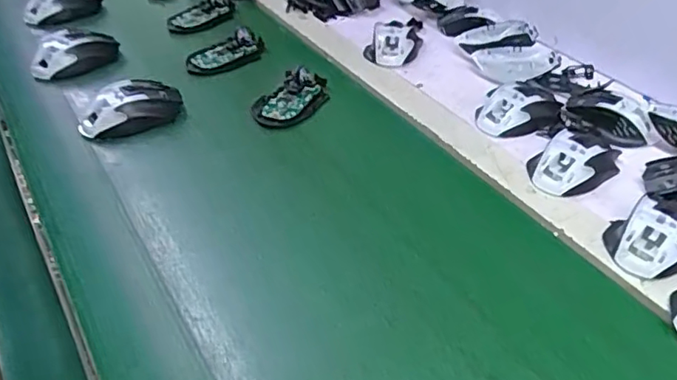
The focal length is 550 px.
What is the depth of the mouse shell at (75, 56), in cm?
76.2
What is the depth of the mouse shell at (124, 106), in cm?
66.2
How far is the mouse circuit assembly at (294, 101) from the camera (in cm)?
70.0
